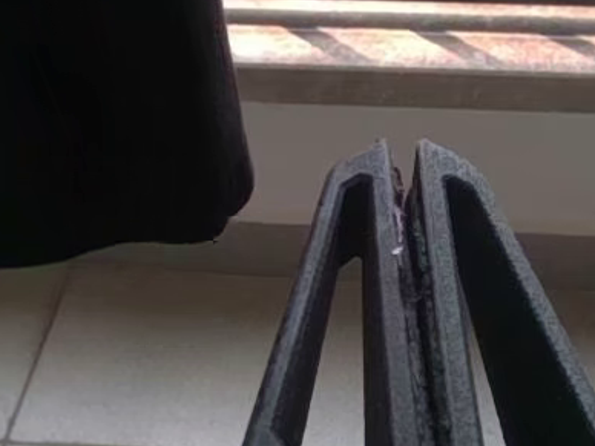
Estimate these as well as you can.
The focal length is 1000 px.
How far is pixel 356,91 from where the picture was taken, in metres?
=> Close to 0.929 metres.
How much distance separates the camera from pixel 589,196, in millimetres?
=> 986 millimetres or so.
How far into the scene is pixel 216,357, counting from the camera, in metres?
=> Its depth is about 1.015 metres.
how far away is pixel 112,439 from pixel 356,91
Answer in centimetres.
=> About 39.8 centimetres apart.
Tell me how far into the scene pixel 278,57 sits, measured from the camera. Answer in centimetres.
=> Pixel 278,57 sits about 93.6 centimetres away.
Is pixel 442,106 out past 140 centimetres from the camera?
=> no
